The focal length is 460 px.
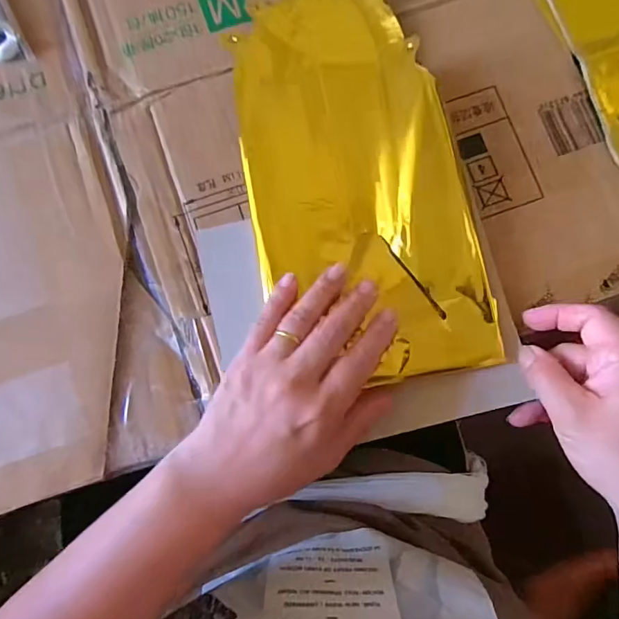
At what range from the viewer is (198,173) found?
0.336m

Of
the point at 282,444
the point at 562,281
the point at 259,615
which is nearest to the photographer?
the point at 282,444

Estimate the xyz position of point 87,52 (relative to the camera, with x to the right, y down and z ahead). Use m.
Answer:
(-0.162, -0.188, 0.364)

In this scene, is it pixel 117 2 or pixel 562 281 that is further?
pixel 117 2

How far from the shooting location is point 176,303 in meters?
0.318

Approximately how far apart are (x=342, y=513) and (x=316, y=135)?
301 millimetres

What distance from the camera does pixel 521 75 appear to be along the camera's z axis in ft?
1.100

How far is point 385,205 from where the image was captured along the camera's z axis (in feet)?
1.023

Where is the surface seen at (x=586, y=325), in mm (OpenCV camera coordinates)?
(165, 10, 267)

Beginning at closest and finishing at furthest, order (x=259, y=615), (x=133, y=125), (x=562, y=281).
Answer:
(x=259, y=615), (x=562, y=281), (x=133, y=125)

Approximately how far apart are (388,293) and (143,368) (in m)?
0.168

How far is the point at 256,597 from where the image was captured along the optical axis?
29.4 cm

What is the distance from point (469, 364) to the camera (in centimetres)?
29.2

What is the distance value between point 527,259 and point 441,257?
6.6 cm

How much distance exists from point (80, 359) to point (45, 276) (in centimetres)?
6.2

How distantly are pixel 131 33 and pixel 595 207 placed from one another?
358 mm

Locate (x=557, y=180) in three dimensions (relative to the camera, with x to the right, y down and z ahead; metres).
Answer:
(0.174, -0.089, 0.320)

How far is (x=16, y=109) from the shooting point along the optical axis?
0.358 m

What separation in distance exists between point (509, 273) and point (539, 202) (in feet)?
0.184

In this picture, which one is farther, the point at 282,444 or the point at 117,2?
the point at 117,2

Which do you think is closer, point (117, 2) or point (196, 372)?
point (196, 372)

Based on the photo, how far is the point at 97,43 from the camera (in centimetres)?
36.3

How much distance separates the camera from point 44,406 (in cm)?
30.5
